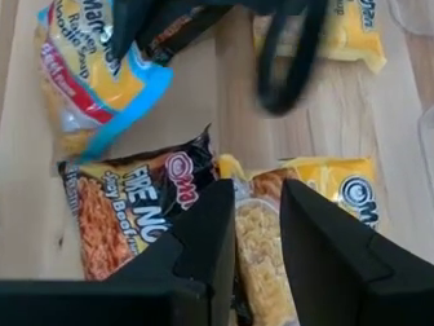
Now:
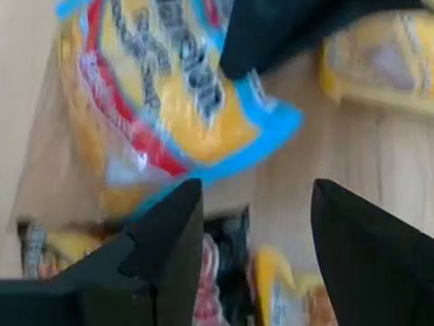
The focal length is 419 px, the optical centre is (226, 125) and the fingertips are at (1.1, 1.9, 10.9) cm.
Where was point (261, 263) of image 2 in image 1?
[221, 165]
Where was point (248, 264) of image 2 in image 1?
[213, 166]
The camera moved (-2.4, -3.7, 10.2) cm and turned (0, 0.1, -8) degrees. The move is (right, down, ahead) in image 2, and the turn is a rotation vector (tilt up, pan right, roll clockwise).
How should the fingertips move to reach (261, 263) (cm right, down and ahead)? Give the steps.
Same point in image 1: (221, 165)
Lens distortion: small
Without the rotation = (221, 165) rotated by (0, -0.1, 8) degrees = (215, 164)
Parallax in y = 164 - 263 = -99 px
Pixels from centre = 164 - 125 = 39 px
Depth = (focal length · move down - pixels from centre · move ahead) / parallax = (419 · (-3.7) - 39 · 10.2) / (-99) = (-1550.3 - 397.8) / (-99) = -1948.1 / (-99) = 19.7 cm
Right of the camera = (x - centre x) · depth / focal length = (261 - 226) · 19.7 / 419 = 1.6 cm
Down from the camera = (y - centre y) · depth / focal length = (263 - 125) · 19.7 / 419 = 6.5 cm
From the fingertips = (right, down, depth) - fingertips = (1.6, 6.5, 19.7) - (1.1, 1.9, 10.9) = (0.5, 4.6, 8.8) cm
Between the fingers? no
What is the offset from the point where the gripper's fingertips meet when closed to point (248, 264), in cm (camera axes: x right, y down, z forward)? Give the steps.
Same point in image 1: (213, 166)
Lens distortion: small
Without the rotation = (213, 166) rotated by (0, -0.1, 8) degrees = (207, 164)
Parallax in y = 164 - 264 = -100 px
Pixels from centre = 164 - 125 = 39 px
Depth = (focal length · move down - pixels from centre · move ahead) / parallax = (419 · (-3.7) - 39 · 10.2) / (-100) = (-1550.3 - 397.8) / (-100) = -1948.1 / (-100) = 19.5 cm
Right of the camera = (x - centre x) · depth / focal length = (248 - 226) · 19.5 / 419 = 1.0 cm
Down from the camera = (y - centre y) · depth / focal length = (264 - 125) · 19.5 / 419 = 6.5 cm
From the fingertips = (right, down, depth) - fingertips = (1.0, 6.5, 19.5) - (1.1, 1.9, 10.9) = (-0.1, 4.6, 8.6) cm
Between the fingers? no
